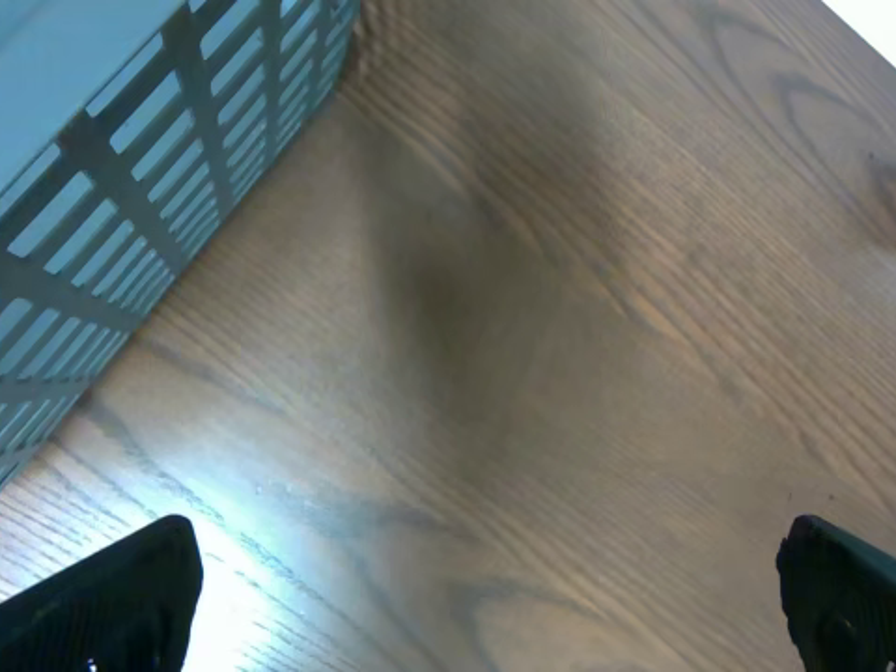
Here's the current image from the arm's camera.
Prompt: gripper pushed 20 centimetres where it points... still short of the grey slatted basket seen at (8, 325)?
(A) Yes
(B) No
Response: B

Prompt: lateral offset of the grey slatted basket from the end effector's fingertips.
(A) right 14.5 centimetres
(B) left 14.5 centimetres
Response: B

